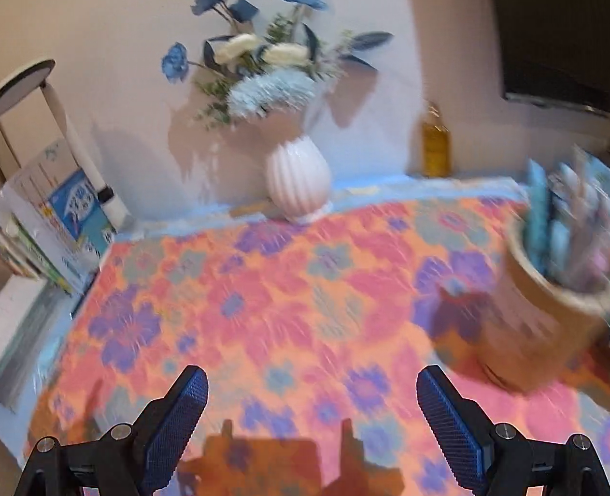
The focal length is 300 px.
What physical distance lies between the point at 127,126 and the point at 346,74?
412mm

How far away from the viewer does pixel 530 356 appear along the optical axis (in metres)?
0.148

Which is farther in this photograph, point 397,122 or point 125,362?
point 397,122

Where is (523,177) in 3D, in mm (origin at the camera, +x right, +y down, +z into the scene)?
(383, -140, 414)

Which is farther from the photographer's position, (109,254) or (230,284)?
(109,254)

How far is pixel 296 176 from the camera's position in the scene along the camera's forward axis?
15.13 inches

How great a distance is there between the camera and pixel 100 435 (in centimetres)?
23.4

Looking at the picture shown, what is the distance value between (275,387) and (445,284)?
7.79 inches

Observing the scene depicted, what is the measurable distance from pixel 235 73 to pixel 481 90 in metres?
0.365

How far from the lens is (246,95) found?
1.044ft

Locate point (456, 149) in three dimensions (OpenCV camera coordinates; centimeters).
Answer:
(25.3, -17.4, 44.0)

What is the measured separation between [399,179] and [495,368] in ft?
1.164

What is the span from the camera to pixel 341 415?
213 millimetres

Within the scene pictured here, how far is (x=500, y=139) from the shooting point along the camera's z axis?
406 mm

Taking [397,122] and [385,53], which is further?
[397,122]

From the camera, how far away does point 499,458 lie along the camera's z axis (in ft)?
0.166

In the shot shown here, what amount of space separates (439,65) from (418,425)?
18.27 inches

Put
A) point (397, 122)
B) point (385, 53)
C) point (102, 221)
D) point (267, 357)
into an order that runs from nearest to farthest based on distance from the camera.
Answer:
point (267, 357) < point (385, 53) < point (397, 122) < point (102, 221)

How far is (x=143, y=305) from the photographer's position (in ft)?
1.273

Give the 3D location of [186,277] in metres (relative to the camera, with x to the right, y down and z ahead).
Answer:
(-0.174, 0.039, 0.410)

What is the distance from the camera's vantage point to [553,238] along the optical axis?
5.37 inches

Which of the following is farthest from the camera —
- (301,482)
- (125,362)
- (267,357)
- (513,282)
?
(125,362)

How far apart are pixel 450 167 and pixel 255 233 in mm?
333
